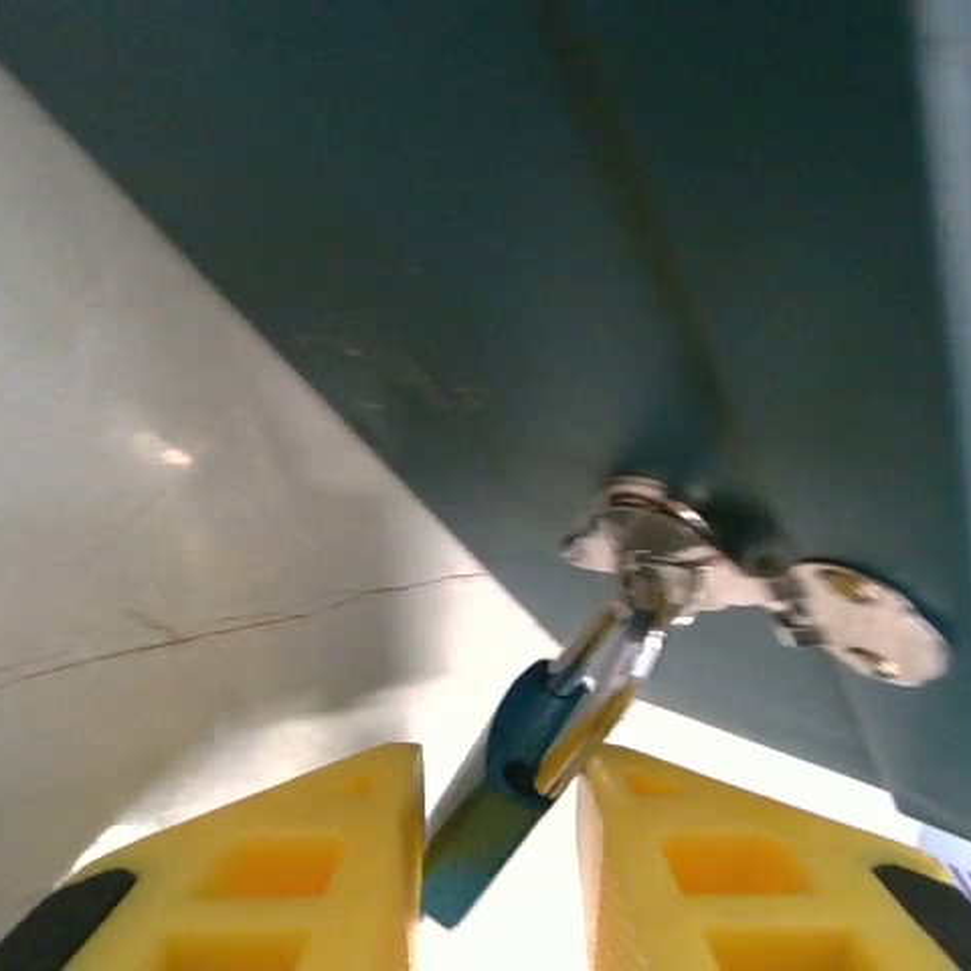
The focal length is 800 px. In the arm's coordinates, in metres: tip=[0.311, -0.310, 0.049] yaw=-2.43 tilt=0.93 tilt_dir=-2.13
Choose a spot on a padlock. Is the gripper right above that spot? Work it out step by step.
Padlock: pixel (490, 789)
Spot straight below the gripper: (500, 788)
Offset right in the picture: about -0.005 m
Offset up in the picture: about 0.004 m
Picture right, in the arm's axes = (cos(yaw), sin(yaw)) = (cos(-2.43), sin(-2.43)) = (-0.757, -0.653)
Picture up, in the arm's axes = (-sin(yaw), cos(yaw)) = (0.653, -0.757)
Move = offset right * picture right + offset up * picture up = -0.005 * (-0.757, -0.653) + 0.004 * (0.653, -0.757) = (0.006, 0.000) m
New position = tip + move = (0.311, -0.310) + (0.006, 0.000) = (0.317, -0.310) m
Distance to move = sqrt(0.006^2 + 0.000^2) = 0.006 m
Lined up (within 0.02 m)? 0.006 < 0.02, so yes
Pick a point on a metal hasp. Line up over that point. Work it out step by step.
Metal hasp: pixel (658, 557)
Spot straight below the gripper: (500, 788)
Offset right in the picture: about 0.002 m
Offset up in the picture: about 0.031 m
Picture right, in the arm's axes = (cos(yaw), sin(yaw)) = (cos(-2.43), sin(-2.43)) = (-0.757, -0.653)
Picture up, in the arm's axes = (-sin(yaw), cos(yaw)) = (0.653, -0.757)
Move = offset right * picture right + offset up * picture up = 0.002 * (-0.757, -0.653) + 0.031 * (0.653, -0.757) = (0.019, -0.025) m
New position = tip + move = (0.311, -0.310) + (0.019, -0.025) = (0.330, -0.335) m
Distance to move = sqrt(0.019^2 + (-0.025)^2) = 0.031 m
Lined up already (within 0.02 m)? 0.031 >= 0.02, so no
